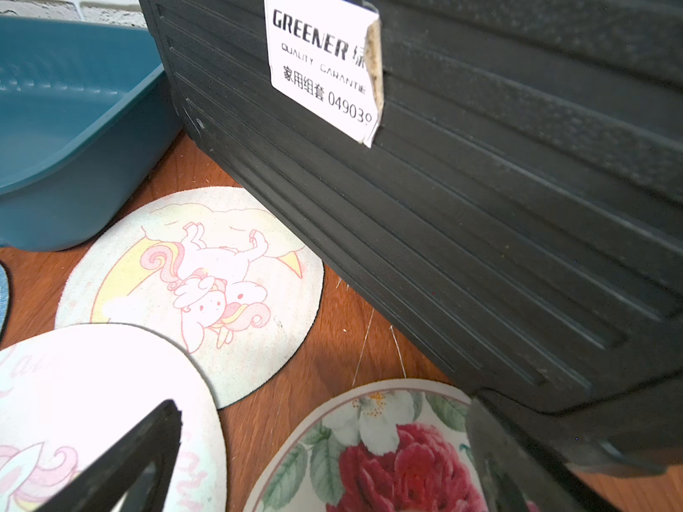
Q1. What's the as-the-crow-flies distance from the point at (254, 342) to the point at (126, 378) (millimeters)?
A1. about 74 millimeters

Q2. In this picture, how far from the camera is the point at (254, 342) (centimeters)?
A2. about 17.6 centimeters

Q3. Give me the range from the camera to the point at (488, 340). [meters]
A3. about 0.122 meters

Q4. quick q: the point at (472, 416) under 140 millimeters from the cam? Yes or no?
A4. yes

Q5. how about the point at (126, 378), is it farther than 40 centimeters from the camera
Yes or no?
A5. no

